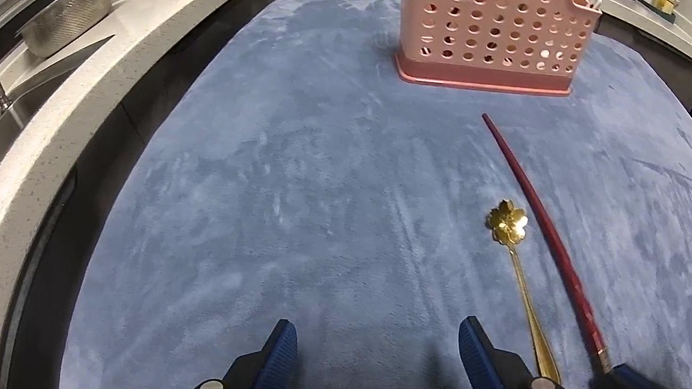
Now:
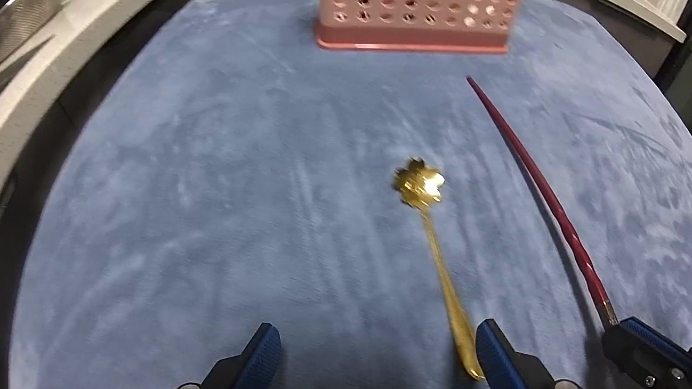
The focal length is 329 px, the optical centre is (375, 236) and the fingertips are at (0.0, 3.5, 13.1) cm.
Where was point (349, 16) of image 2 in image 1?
[434, 53]
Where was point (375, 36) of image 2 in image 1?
[455, 74]
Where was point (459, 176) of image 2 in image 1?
[539, 217]
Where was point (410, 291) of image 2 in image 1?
[502, 320]
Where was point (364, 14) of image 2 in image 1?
[448, 52]
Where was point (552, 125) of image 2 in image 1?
[612, 169]
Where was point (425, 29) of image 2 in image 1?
[501, 70]
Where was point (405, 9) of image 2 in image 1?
[486, 50]
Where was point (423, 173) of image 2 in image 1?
[512, 214]
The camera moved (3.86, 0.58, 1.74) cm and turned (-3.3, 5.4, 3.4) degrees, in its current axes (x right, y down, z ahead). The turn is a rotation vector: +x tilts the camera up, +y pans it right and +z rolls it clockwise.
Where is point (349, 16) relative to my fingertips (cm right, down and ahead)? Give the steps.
In image 1: (434, 53)
Lens distortion: too large to triangulate
Depth: about 22.6 cm
Right of the camera: about -2.1 cm
Down from the camera: about -18.1 cm
From the fingertips = (right, down, depth) - fingertips = (-2.1, -18.1, 22.6) - (0.0, 3.5, 13.1) = (-2.1, -21.6, 9.5) cm
If I closed now, would that point be between the fingertips? no
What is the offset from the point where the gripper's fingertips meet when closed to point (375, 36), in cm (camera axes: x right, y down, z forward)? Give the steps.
In image 1: (455, 74)
Lens distortion: too large to triangulate
Depth: about 24.4 cm
Right of the camera: about -0.1 cm
Down from the camera: about -17.1 cm
From the fingertips = (right, down, depth) - fingertips = (-0.1, -17.1, 24.4) - (0.0, 3.5, 13.1) = (-0.1, -20.6, 11.3) cm
If I closed now, would that point be between the fingertips? no
